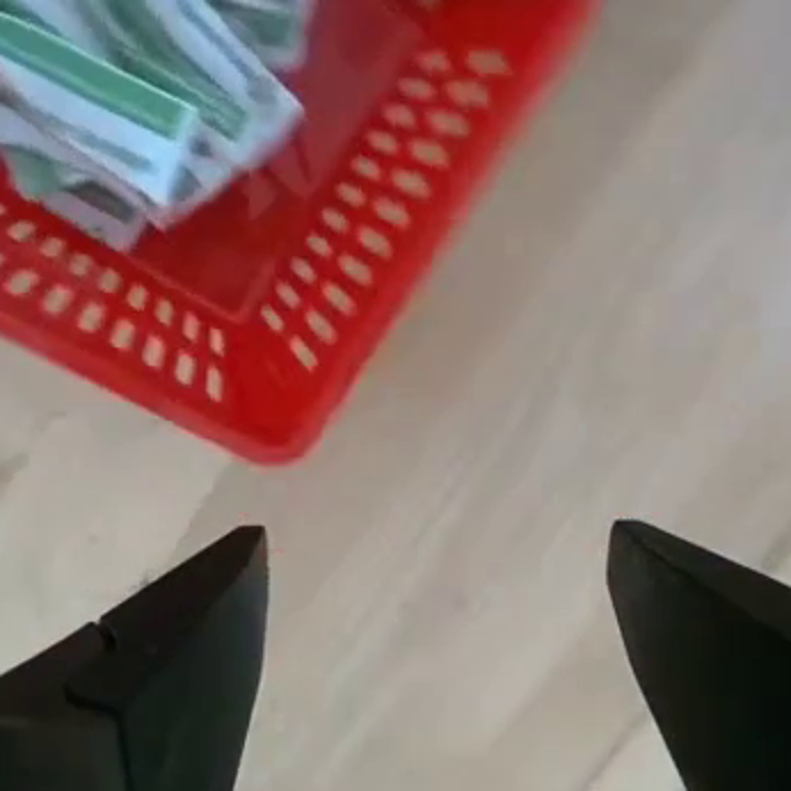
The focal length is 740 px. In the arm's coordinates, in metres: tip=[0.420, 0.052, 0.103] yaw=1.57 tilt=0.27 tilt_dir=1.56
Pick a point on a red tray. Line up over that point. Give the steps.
Red tray: at (312, 273)
Spot straight below the gripper: (304, 365)
Gap right in the image ≈ -0.001 m
Gap up in the image ≈ 0.028 m
Image right, in the arm's axes = (cos(yaw), sin(yaw)) = (cos(1.57), sin(1.57)) = (0.001, 1.000)
Image up, in the arm's axes = (-sin(yaw), cos(yaw)) = (-1.000, 0.001)
Move = gap right * image right + gap up * image up = -0.001 * (0.001, 1.000) + 0.028 * (-1.000, 0.001) = (-0.028, -0.001) m
Goal = tip + move = (0.420, 0.052) + (-0.028, -0.001) = (0.392, 0.051) m
Distance to move = sqrt((-0.028)^2 + (-0.001)^2) = 0.028 m
Lined up to begin with (within 0.02 m)? 0.028 >= 0.02, so no
